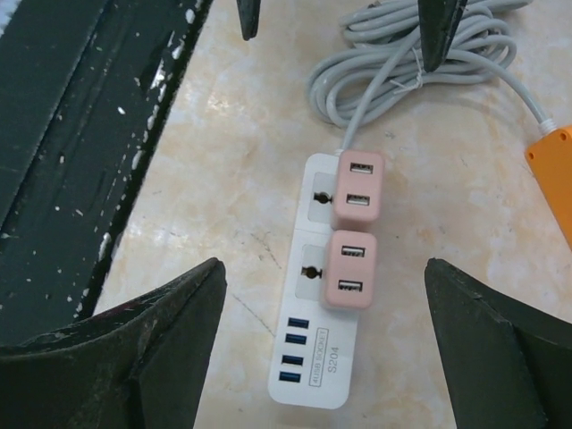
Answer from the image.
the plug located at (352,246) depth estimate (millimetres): 203
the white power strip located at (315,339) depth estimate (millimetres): 234
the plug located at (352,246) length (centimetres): 4
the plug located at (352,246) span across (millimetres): 26
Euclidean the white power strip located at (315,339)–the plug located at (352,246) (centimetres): 7
